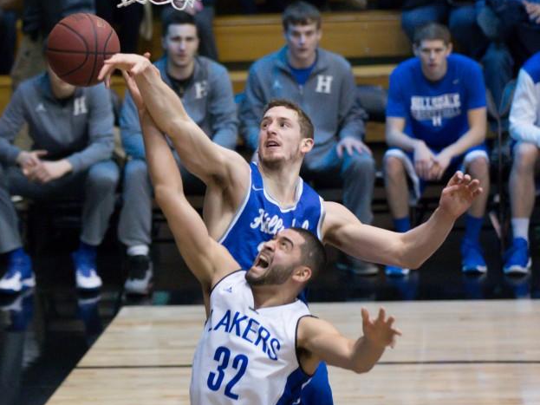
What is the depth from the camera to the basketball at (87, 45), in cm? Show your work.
Edges: (103, 19), (61, 80)
Real span across the line of sight ~ 24.6 cm
Span in the image = sqrt((103 - 61)**2 + (80 - 19)**2) = 74 px
Focal length ~ 2510 px
Depth = focal length * real span / span in the image = 2510 * 24.6 / 74 = 834.4 cm
